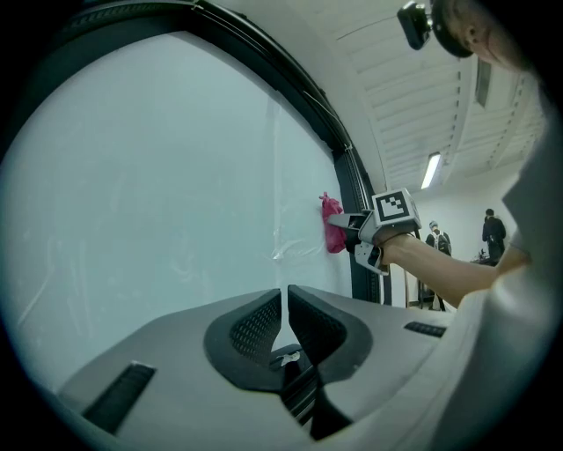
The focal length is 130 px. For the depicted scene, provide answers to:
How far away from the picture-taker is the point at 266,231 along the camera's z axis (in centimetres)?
19.8

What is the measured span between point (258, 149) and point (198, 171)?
12.9 centimetres

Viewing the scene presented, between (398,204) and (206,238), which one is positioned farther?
(398,204)

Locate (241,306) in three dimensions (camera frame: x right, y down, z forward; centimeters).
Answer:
(-2.6, 5.2, 7.2)

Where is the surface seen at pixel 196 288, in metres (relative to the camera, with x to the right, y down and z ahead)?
(-0.087, 0.066, 0.110)

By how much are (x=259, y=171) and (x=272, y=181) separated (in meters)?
0.029

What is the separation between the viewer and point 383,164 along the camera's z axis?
1.787m

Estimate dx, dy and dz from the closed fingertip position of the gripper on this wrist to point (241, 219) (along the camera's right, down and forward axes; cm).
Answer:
(-6.3, -5.8, 6.0)

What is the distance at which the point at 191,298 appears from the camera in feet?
0.339

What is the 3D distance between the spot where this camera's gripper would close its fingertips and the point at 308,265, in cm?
16.1

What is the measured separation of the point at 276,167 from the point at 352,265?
17.45 inches

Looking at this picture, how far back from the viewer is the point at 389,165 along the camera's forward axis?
1990mm

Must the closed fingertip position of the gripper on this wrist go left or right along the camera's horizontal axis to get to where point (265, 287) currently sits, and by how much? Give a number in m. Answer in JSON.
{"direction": "left", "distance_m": 0.033}

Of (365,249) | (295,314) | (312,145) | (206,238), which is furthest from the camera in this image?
(312,145)

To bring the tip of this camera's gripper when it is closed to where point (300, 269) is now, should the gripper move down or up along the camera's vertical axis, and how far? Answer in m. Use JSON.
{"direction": "down", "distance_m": 0.035}

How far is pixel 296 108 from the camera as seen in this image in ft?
1.410

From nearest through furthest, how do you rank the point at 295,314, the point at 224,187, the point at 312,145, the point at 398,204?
1. the point at 295,314
2. the point at 224,187
3. the point at 398,204
4. the point at 312,145

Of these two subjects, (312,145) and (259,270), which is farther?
(312,145)

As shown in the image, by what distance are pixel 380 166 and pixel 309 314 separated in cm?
260.1

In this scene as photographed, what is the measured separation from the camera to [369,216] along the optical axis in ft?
0.734

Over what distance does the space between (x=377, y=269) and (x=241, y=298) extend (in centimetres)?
25.4

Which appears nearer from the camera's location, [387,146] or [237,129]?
[237,129]

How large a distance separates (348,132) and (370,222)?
1689mm

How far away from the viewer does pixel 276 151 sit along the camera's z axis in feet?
0.877

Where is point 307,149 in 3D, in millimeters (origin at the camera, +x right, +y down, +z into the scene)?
(80, -245, 402)

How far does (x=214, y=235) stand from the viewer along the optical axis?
138 millimetres

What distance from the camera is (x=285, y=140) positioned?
1.008 ft
